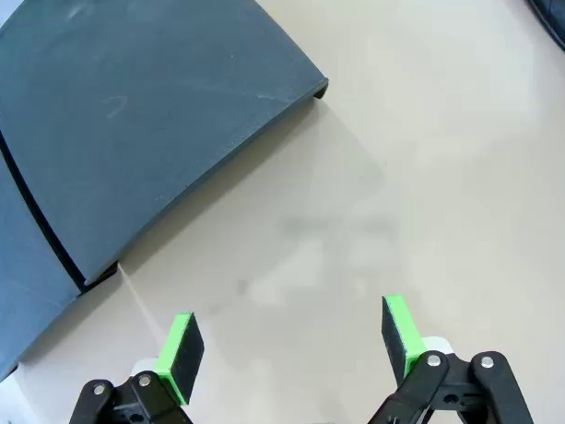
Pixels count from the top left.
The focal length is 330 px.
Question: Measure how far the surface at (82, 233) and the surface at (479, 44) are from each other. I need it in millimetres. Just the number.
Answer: 363

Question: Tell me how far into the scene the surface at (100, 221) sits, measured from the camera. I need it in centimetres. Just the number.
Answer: 20.7

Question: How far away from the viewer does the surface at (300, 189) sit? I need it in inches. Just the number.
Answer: 10.0

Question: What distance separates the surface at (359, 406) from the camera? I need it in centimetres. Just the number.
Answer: 22.5

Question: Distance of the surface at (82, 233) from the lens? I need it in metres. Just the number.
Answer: 0.208

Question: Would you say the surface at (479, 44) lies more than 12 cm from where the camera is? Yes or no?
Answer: Yes.

